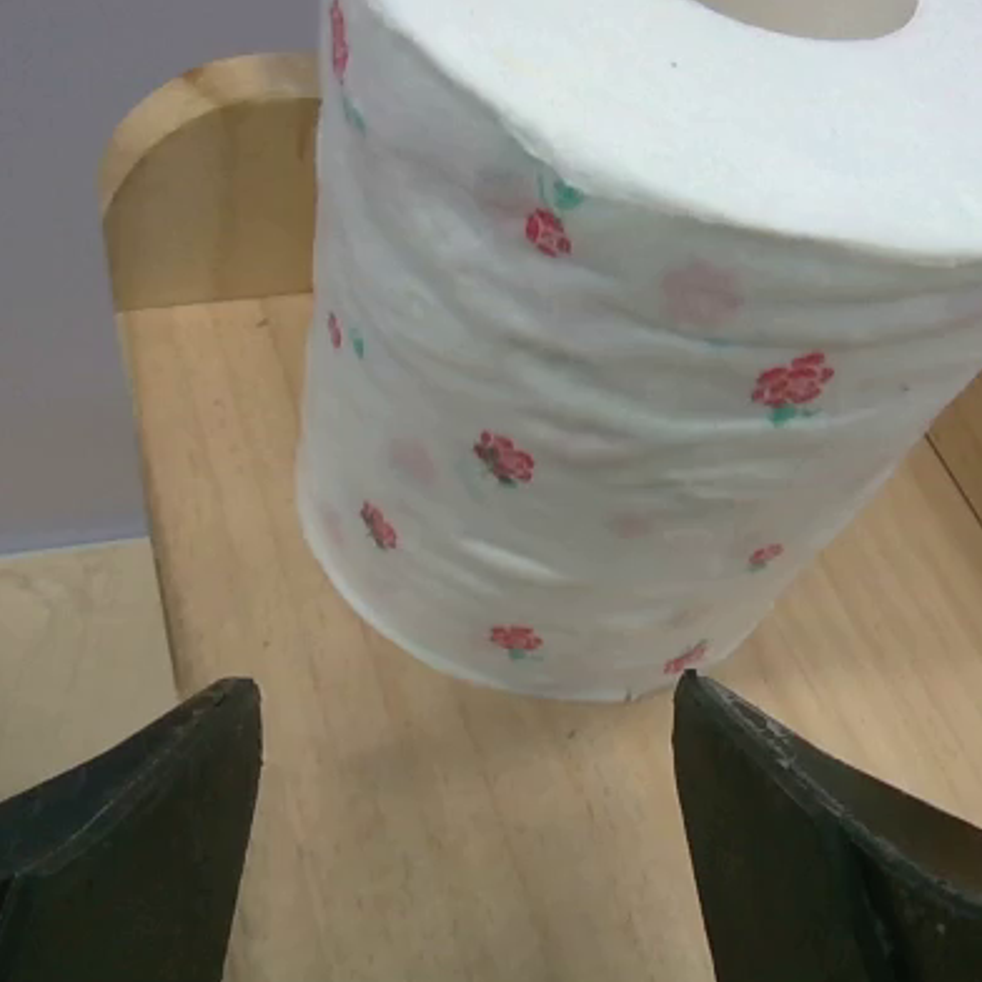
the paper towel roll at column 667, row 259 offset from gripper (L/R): 0.021 metres to the right
